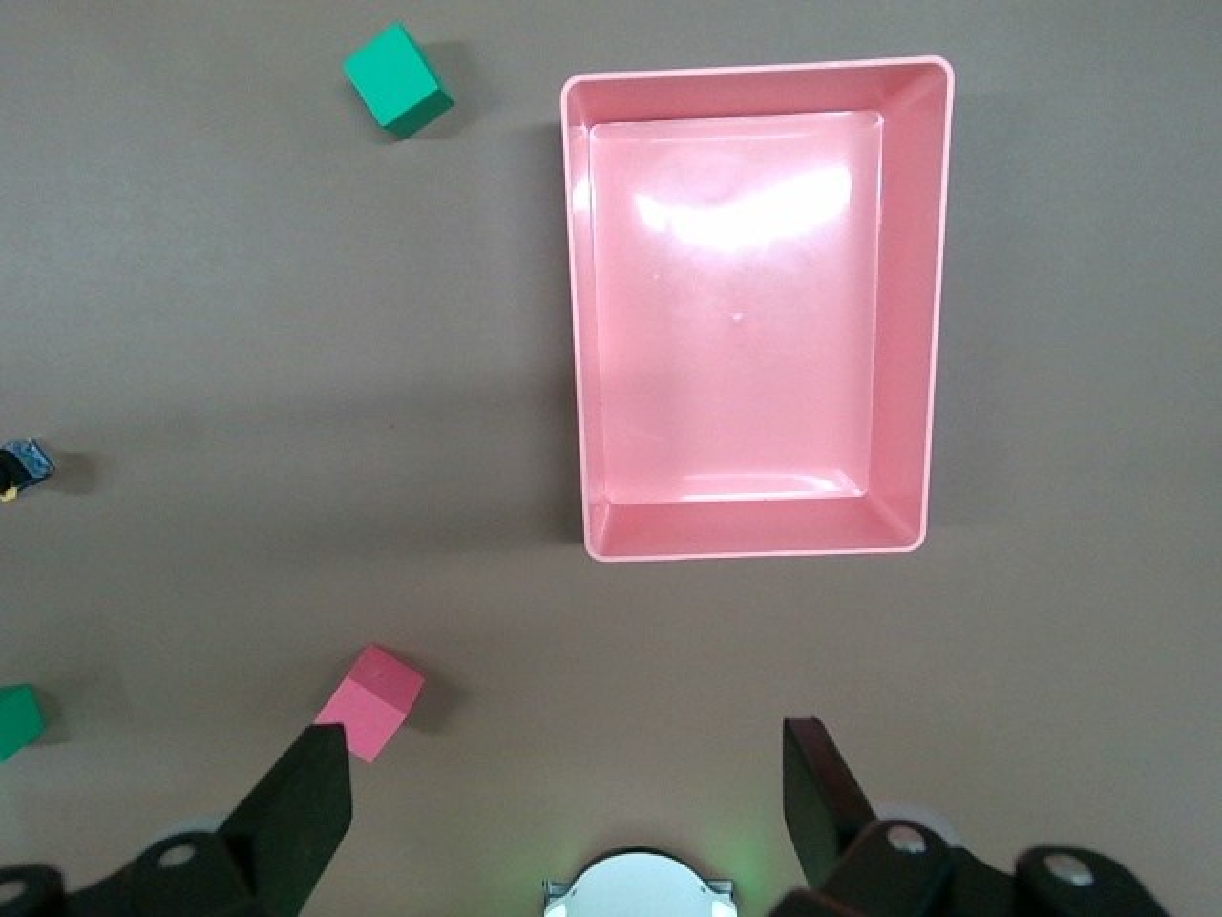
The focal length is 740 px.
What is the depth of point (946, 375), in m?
0.58
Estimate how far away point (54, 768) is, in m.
0.71
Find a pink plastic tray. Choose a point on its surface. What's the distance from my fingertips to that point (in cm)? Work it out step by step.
Where the fingertips would meet: at (566, 730), depth: about 16.4 cm
Pink plastic tray: at (917, 306), depth: about 50.6 cm
Forward = object depth - fingertip depth = 50.6 - 16.4 = 34.2 cm
Right of the fingertips: about 21.9 cm
Down from the fingertips: about -16.6 cm
Distance = sqrt(forward^2 + right^2 + down^2) = sqrt(34.2^2 + 21.9^2 + (-16.6)^2) = 43.9 cm
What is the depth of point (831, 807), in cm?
11.5
